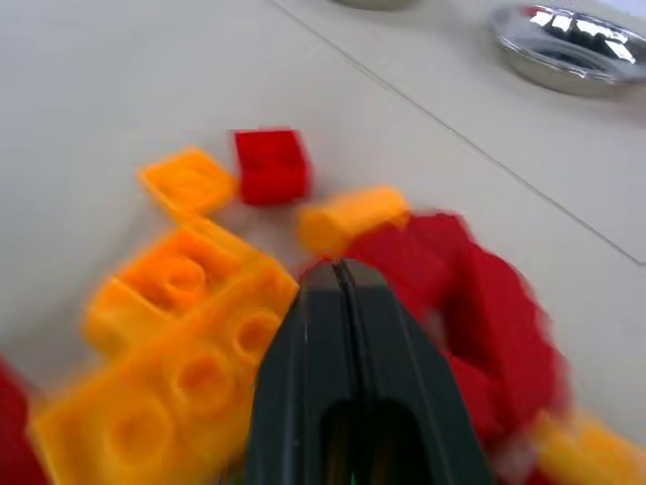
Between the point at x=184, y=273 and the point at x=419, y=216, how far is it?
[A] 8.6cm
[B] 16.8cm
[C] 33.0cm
[A]

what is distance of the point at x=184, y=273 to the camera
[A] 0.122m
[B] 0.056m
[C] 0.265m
[A]

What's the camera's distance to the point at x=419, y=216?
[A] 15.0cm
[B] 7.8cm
[A]

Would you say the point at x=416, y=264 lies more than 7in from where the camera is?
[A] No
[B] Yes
[A]

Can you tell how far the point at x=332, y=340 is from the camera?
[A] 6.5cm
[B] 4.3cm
[A]

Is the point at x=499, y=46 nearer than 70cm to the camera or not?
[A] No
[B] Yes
[B]

